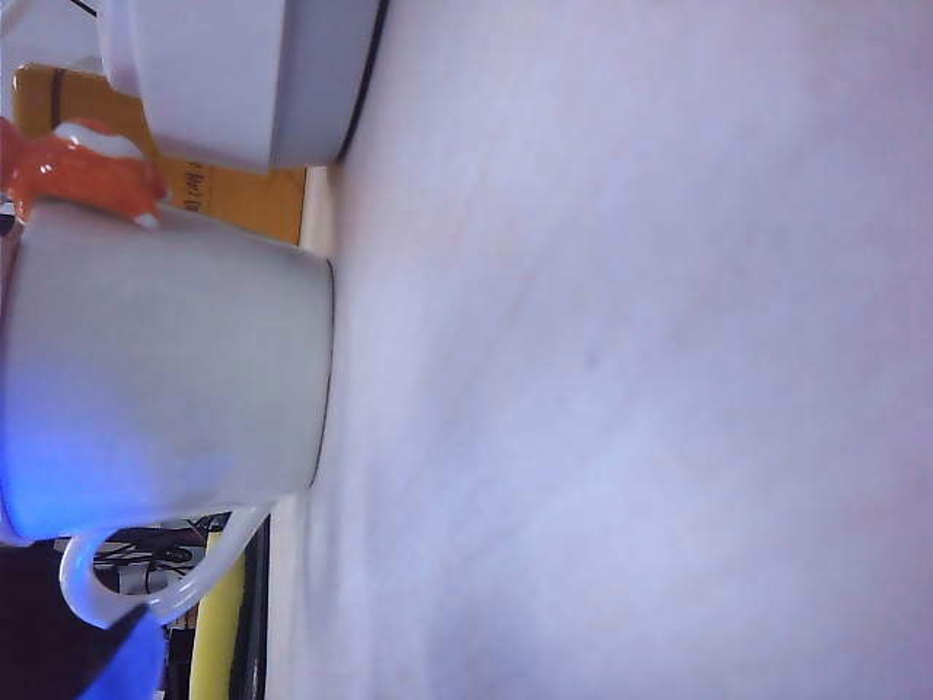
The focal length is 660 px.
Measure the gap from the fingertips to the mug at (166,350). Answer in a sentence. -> The separation between the fingertips and the mug at (166,350) measures 10.4 cm.
